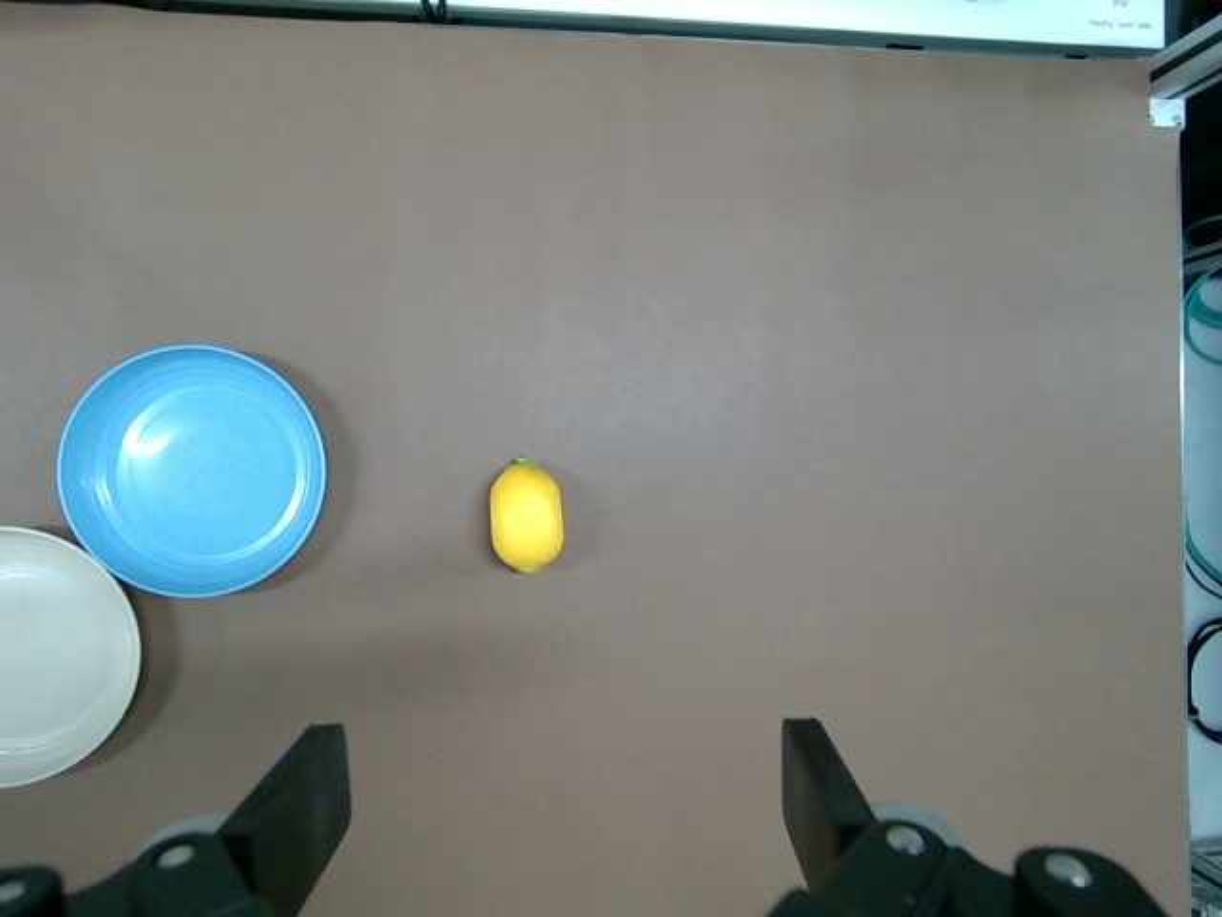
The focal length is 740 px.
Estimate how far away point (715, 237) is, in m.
0.649
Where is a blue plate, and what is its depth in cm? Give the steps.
Pixel: (193, 459)
Opposite edges: (60, 471), (325, 471)
Size in the image = 325 - 60 = 265 px
Actual size ≈ 19.5 cm
Distance = focal length × actual size / size in the image = 740 × 19.5 / 265 = 54.5 cm
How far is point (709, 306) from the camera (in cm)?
64.9
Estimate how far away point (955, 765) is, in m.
0.682
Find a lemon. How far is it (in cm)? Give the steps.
Pixel: (524, 501)
Opposite edges: (526, 459), (526, 572)
Size in the image = 572 - 459 = 113 px
Actual size ≈ 9.0 cm
Distance = focal length × actual size / size in the image = 740 × 9.0 / 113 = 58.9 cm
